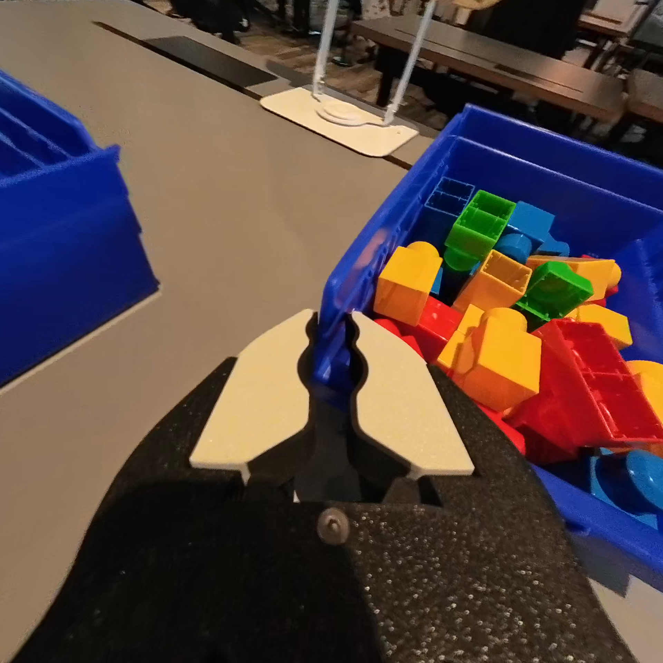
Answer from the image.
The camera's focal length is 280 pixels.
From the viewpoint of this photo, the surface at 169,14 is two hundred eighty-six centimetres away.
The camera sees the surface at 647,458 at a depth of twelve centimetres.
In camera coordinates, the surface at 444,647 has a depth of four centimetres.
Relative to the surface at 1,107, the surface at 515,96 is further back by one hundred eleven centimetres.
